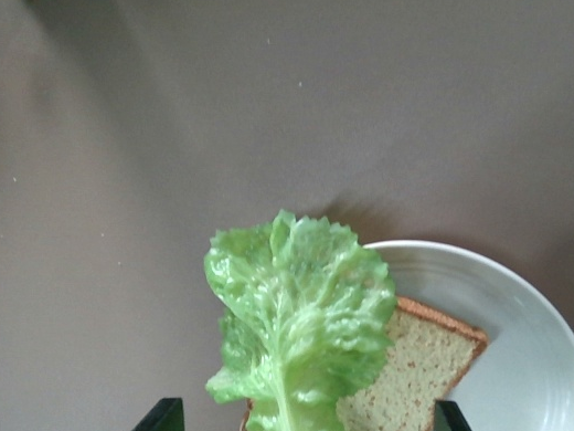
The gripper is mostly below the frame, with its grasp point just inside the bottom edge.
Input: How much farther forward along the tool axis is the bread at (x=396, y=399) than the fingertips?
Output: 8 cm
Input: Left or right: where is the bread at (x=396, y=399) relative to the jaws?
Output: right
